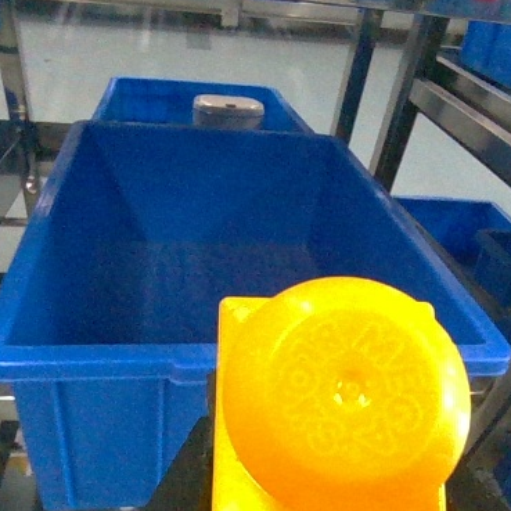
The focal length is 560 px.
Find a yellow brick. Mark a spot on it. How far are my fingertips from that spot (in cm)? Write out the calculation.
Where the fingertips would meet: pixel (301, 437), depth ≈ 10.0 cm
Yellow brick: pixel (341, 456), depth ≈ 6.3 cm
Forward = object depth - fingertip depth = 6.3 - 10.0 = -3.7 cm
Right of the fingertips ≈ 0.1 cm
Down from the fingertips ≈ -0.6 cm
Total distance = √(forward² + right² + down²) = √((-3.7)² + 0.1² + (-0.6)²) = 3.7 cm
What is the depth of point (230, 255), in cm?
80.5
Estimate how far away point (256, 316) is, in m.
0.069
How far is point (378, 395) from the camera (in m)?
0.063
